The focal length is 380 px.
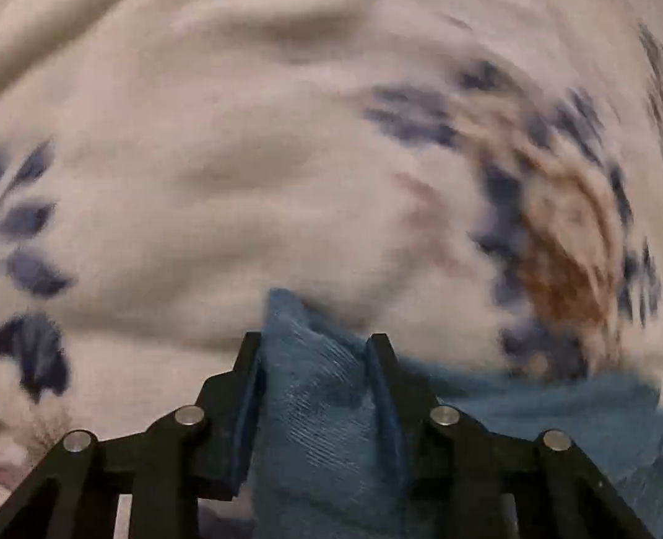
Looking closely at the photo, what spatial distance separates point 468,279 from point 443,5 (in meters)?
0.137

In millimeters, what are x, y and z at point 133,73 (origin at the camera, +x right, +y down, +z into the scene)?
(-70, -69, 107)

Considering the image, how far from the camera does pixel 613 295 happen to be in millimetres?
174

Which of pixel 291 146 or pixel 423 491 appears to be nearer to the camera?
pixel 423 491

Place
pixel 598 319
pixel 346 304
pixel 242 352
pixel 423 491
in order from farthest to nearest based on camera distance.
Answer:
pixel 598 319, pixel 346 304, pixel 242 352, pixel 423 491

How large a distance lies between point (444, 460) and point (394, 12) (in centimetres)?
17.2

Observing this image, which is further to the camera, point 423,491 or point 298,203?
point 298,203

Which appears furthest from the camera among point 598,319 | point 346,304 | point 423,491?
point 598,319

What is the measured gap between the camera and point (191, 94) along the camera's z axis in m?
0.114

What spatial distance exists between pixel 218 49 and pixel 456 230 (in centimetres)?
11.4

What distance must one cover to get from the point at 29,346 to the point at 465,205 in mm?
168

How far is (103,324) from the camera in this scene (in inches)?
4.00

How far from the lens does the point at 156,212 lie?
10.9 cm

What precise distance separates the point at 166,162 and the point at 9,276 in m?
0.068

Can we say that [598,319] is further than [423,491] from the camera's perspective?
Yes

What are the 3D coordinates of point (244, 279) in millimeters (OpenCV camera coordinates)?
(-27, 3, 116)

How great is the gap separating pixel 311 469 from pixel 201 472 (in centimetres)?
5.1

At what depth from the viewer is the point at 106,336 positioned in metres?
0.102

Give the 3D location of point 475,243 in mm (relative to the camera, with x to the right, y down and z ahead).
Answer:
(58, -10, 144)

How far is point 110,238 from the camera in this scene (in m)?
0.104

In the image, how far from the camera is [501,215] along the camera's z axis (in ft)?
0.492

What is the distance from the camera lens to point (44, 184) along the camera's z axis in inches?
3.80

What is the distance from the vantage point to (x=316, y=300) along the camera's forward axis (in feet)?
0.404
